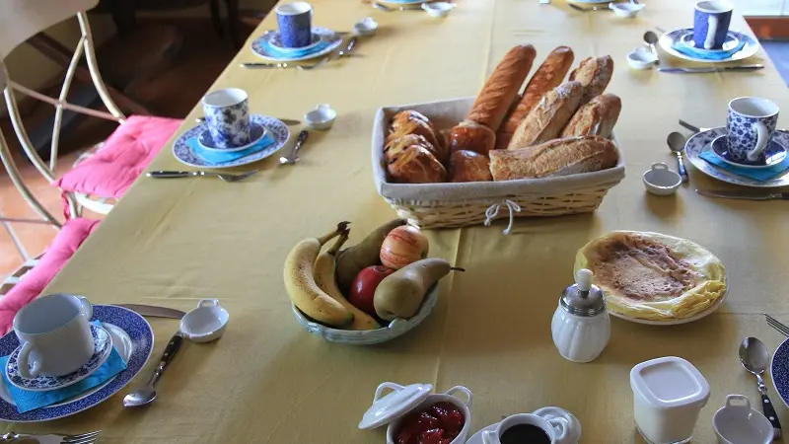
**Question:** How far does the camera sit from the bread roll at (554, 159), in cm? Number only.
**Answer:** 183.5

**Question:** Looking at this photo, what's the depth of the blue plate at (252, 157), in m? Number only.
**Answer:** 2.122

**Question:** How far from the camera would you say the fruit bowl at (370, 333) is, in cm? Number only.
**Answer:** 160.4

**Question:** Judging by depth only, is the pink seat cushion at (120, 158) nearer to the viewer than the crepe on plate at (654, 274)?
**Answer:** No

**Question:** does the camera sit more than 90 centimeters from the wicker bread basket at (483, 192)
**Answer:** Yes

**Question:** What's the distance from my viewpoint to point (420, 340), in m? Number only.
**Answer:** 1.660

